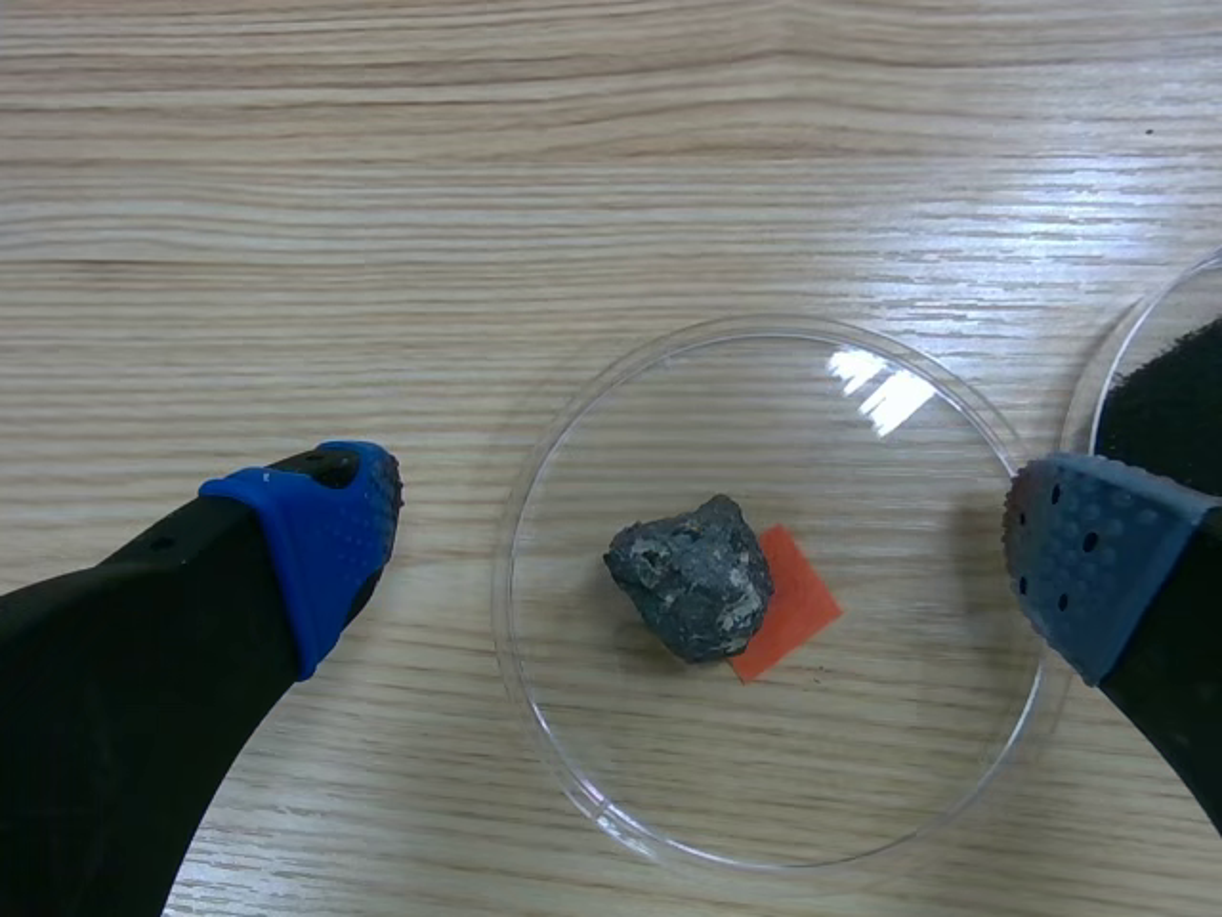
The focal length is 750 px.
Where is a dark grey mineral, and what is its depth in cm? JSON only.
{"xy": [694, 568], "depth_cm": 11.4}
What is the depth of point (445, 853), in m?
0.13
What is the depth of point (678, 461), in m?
0.13
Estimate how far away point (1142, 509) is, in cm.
8.1
